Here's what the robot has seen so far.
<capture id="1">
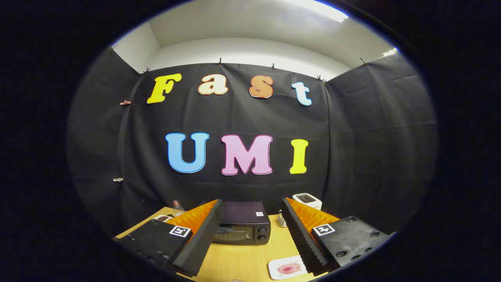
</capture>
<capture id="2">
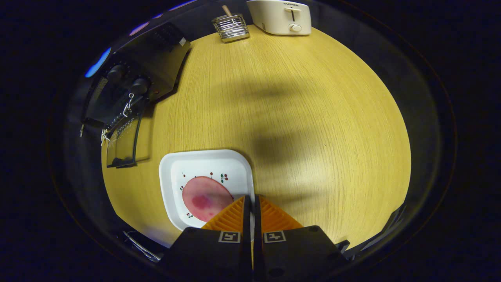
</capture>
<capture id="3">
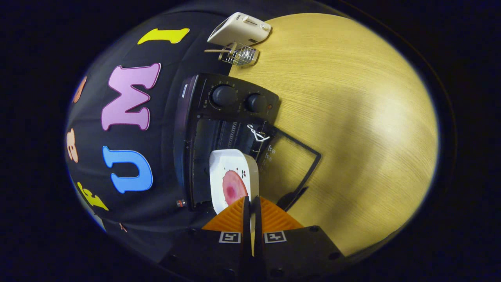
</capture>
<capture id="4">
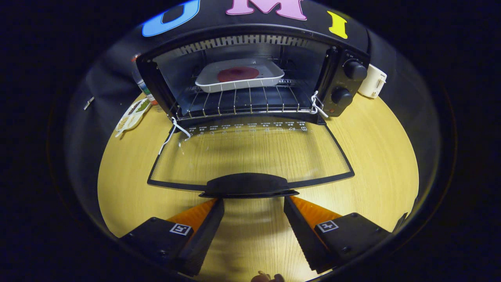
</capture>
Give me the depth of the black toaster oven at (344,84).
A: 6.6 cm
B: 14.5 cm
B
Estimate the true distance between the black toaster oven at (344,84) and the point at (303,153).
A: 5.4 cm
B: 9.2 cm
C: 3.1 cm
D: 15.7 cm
D
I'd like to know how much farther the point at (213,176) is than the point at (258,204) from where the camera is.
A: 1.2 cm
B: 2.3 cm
B
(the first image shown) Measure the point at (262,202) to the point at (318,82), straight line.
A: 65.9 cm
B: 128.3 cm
B
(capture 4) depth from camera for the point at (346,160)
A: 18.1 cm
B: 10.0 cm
A
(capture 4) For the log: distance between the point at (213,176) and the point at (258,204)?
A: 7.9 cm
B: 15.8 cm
A
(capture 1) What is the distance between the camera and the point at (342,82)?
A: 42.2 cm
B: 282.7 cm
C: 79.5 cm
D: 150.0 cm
C
